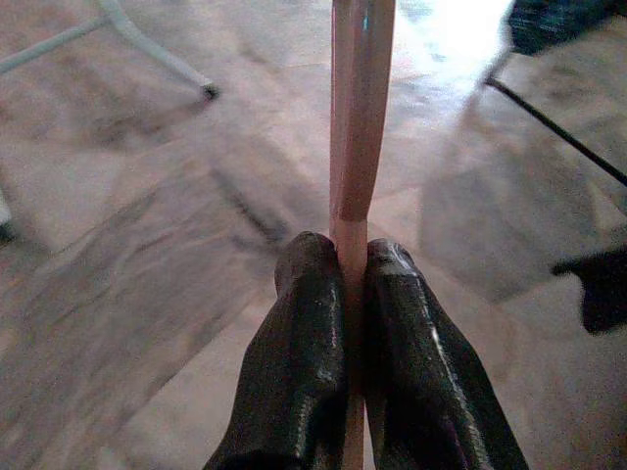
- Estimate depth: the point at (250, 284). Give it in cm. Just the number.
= 71.5
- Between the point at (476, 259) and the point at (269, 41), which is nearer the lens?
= point at (476, 259)
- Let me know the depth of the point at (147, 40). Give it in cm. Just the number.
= 86.8
